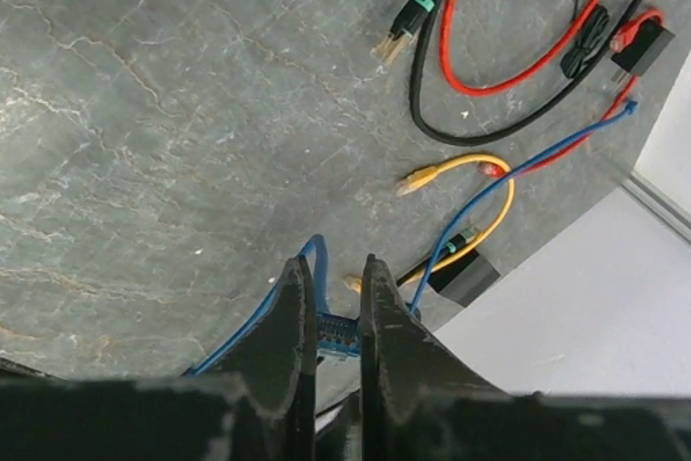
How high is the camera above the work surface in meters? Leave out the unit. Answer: 0.217
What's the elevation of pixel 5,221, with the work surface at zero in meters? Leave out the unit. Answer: 0.000
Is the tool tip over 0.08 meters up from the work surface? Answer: Yes.
